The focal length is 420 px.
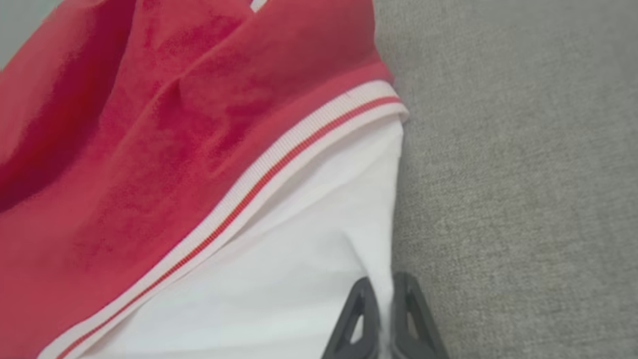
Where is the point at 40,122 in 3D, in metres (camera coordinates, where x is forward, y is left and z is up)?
(0.226, 0.133, 0.026)

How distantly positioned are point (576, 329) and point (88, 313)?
0.170m

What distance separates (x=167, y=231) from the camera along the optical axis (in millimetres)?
168

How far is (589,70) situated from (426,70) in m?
0.059

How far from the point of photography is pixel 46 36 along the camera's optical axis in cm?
22.5

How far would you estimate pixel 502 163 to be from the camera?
12.7 cm

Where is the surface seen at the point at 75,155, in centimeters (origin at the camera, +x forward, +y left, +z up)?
(23.9, 12.5, 1.1)

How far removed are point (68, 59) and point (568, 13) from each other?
21.2 cm

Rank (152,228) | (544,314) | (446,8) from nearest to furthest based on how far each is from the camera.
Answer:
(544,314) < (152,228) < (446,8)

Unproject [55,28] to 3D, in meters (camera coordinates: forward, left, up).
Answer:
(0.220, 0.120, 0.068)

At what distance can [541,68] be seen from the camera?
0.143 m

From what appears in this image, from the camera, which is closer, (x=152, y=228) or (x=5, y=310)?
(x=152, y=228)

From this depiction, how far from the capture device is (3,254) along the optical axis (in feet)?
0.746

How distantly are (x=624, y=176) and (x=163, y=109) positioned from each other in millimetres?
150

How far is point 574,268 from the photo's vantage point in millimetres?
99

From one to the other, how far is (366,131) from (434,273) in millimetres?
56

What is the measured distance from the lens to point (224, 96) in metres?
0.157

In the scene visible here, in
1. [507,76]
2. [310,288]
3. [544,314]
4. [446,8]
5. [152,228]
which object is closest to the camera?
[544,314]

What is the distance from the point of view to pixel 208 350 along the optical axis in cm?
12.8

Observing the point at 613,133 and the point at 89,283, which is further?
the point at 89,283

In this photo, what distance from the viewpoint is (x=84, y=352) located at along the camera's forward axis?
0.154 metres

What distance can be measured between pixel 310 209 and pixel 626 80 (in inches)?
4.26

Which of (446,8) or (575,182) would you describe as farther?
(446,8)
